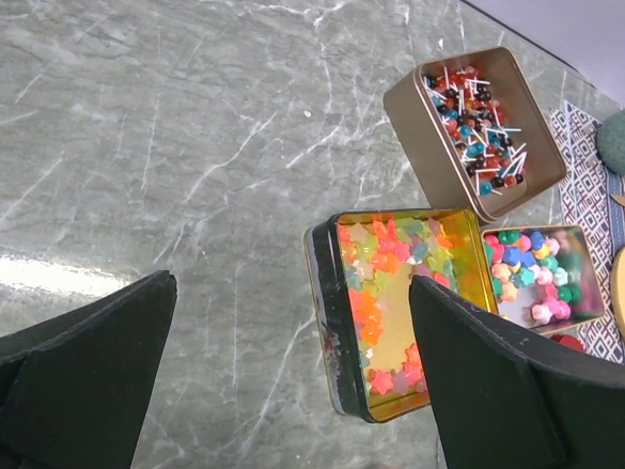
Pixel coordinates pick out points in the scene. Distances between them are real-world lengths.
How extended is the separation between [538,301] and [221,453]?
40.8 cm

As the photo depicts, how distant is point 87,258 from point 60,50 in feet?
0.550

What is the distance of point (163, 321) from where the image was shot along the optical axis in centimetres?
13.8

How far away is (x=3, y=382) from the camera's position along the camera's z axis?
6.6 centimetres

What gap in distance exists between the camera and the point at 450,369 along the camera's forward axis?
4.25 inches

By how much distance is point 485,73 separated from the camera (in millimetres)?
541

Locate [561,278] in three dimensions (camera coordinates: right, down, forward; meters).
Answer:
(0.314, 0.055, 0.526)

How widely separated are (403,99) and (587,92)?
18.24 inches

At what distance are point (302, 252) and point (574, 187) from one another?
469 mm

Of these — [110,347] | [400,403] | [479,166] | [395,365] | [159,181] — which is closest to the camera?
[110,347]

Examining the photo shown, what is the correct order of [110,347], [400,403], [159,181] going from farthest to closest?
[400,403]
[159,181]
[110,347]

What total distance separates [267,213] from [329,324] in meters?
0.112

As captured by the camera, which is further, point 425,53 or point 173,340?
point 425,53

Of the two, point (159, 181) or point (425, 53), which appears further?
point (425, 53)

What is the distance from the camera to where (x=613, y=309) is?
589mm

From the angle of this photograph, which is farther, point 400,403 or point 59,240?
point 400,403

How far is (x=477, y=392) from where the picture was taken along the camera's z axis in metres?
0.091

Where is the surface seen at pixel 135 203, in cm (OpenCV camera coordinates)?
(-13.8, -2.4, 32.4)

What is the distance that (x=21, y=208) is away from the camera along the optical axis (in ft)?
0.944

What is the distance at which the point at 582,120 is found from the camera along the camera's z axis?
0.676 m

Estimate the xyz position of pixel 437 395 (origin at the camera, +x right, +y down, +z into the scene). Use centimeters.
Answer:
(3.6, 4.6, 11.9)

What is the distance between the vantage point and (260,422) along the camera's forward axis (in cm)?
33.0

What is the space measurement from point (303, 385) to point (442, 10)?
0.520m
